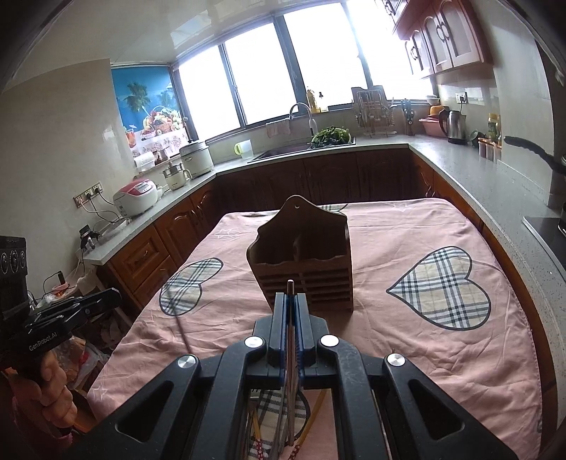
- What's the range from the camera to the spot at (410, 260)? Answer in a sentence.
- The z-distance from the camera to the spot at (410, 260) is 396 mm.
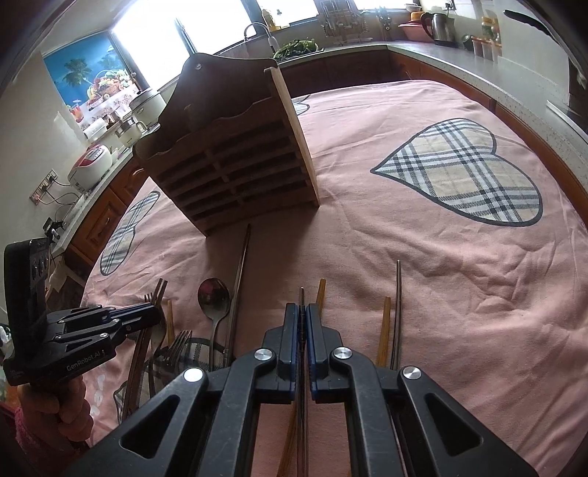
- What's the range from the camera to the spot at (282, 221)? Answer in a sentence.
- The z-distance from the camera to the spot at (282, 221) is 222 mm.
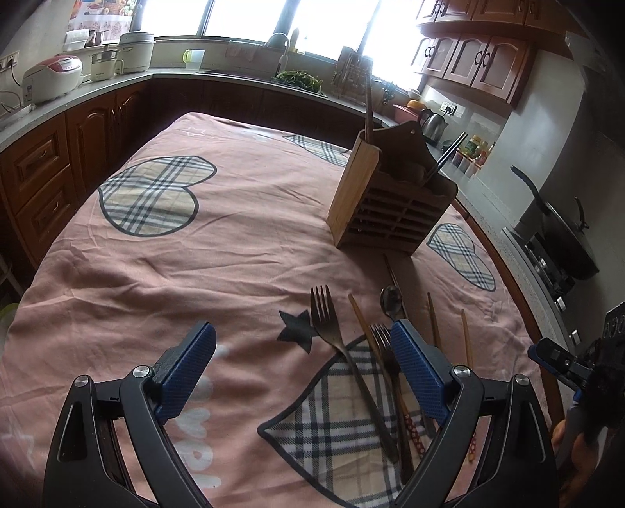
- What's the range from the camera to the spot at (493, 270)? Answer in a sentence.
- The z-distance from the camera to the spot at (493, 270) is 434 mm.
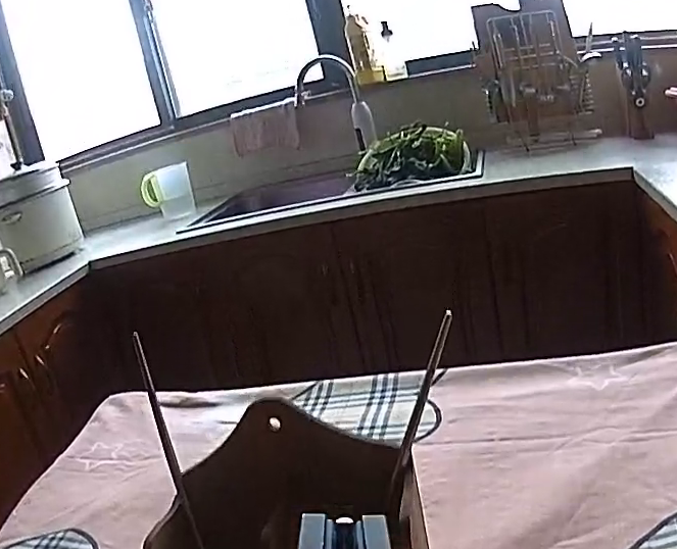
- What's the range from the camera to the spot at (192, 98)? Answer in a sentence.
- The z-distance from the camera to the spot at (192, 98) is 2282 mm.
